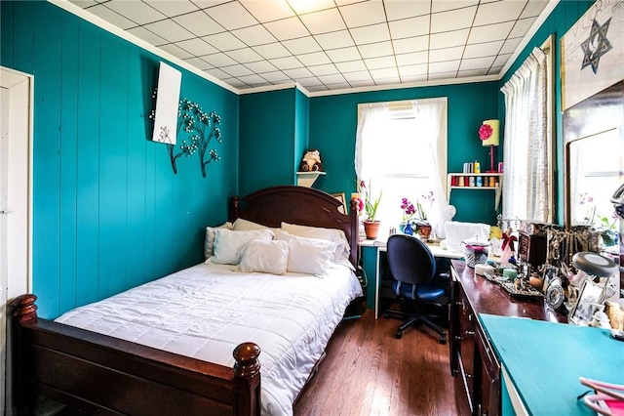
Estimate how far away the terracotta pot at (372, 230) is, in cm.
345.3
